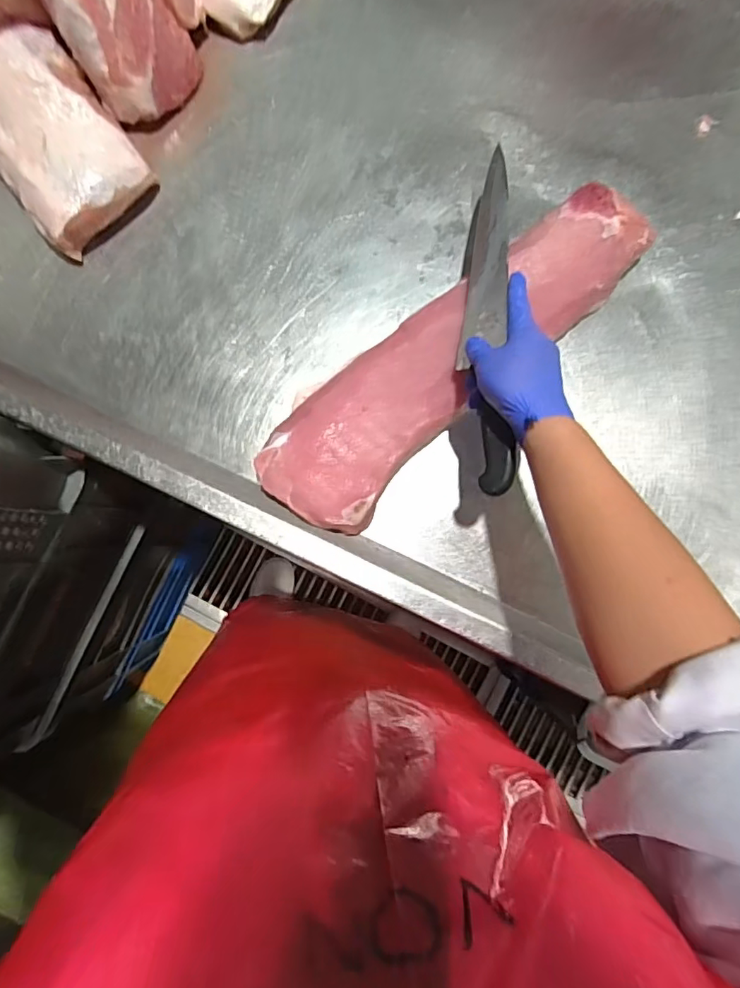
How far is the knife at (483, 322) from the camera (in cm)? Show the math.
Edges: (494, 148), (506, 492)
Real size across the line of sight ≈ 33.2 cm
Apparent size = sqrt((506 - 494)^2 + (492 - 148)^2) = 344 px
Focal length ≈ 530 px
Distance from the camera = focal length * real size / apparent size = 530 * 33.2 / 344 = 51.2 cm
